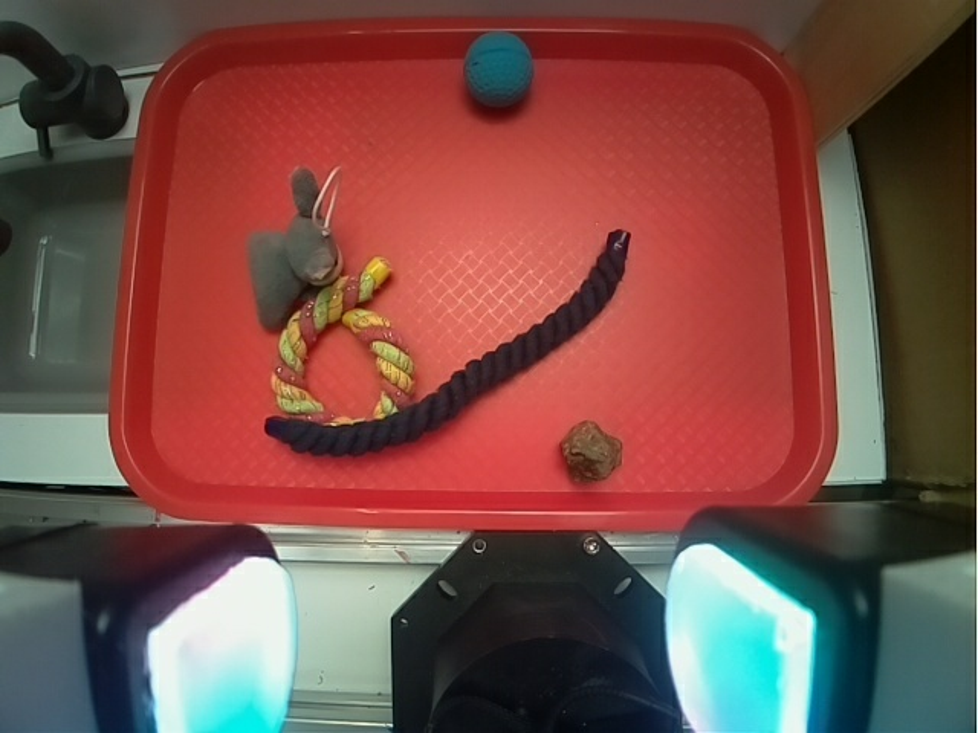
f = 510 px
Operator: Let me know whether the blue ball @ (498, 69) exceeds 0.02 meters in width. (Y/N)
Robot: Y
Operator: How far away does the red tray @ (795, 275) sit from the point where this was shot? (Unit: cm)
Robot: 30.8 centimeters
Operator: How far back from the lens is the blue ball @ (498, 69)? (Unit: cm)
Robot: 30.6 centimeters
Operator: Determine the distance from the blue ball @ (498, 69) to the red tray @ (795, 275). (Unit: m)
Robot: 0.227 meters
